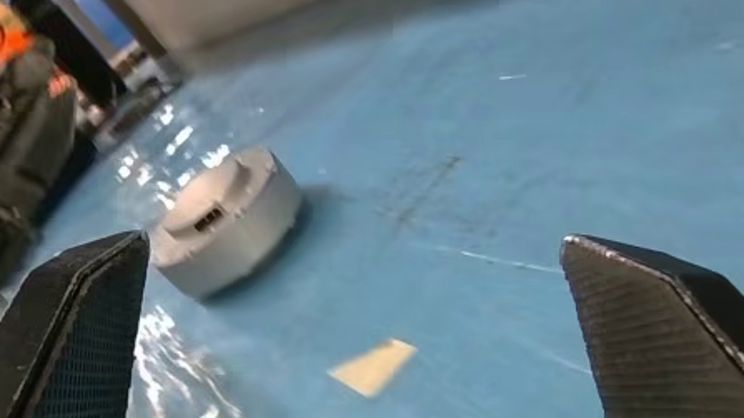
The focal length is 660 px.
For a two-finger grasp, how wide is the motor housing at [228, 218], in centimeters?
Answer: 9.2
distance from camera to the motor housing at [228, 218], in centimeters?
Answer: 36.8
